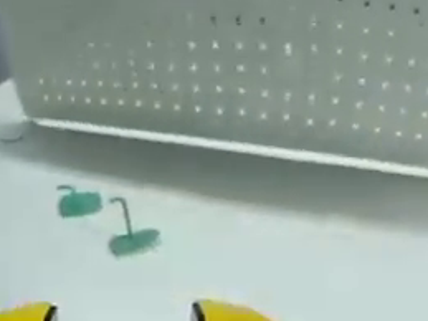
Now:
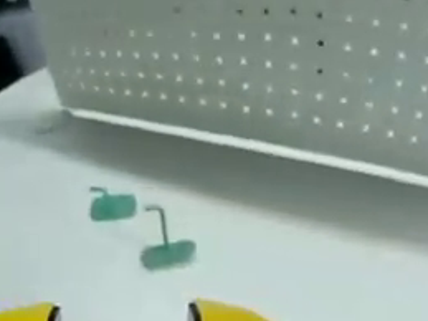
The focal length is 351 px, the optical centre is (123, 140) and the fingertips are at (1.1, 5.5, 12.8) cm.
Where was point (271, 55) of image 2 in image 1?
[221, 59]
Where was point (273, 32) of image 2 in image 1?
[224, 38]
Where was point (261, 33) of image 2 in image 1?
[213, 40]
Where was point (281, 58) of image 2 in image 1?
[231, 62]
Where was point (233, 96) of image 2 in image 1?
[186, 98]
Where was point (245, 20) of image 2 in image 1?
[198, 29]
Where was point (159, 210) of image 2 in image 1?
[121, 202]
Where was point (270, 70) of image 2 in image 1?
[219, 73]
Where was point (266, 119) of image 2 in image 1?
[217, 118]
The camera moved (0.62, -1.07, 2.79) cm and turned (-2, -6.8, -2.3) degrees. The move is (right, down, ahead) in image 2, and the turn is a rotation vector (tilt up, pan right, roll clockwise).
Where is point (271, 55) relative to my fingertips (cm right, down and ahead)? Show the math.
Match in image 1: (221, 59)
Lens distortion: too large to triangulate
Estimated depth ≈ 30.1 cm
Right of the camera ≈ 13.8 cm
Down from the camera ≈ -8.0 cm
From the fingertips = (right, down, depth) - fingertips = (13.8, -8.0, 30.1) - (1.1, 5.5, 12.8) = (12.7, -13.5, 17.3) cm
Would closing now pinch that exact spot? no
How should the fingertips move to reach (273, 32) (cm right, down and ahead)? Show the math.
Match in image 1: (224, 38)
Lens distortion: too large to triangulate
Estimated depth ≈ 28.8 cm
Right of the camera ≈ 13.6 cm
Down from the camera ≈ -9.9 cm
From the fingertips = (right, down, depth) - fingertips = (13.6, -9.9, 28.8) - (1.1, 5.5, 12.8) = (12.5, -15.4, 16.0) cm
Would closing now pinch that exact spot? no
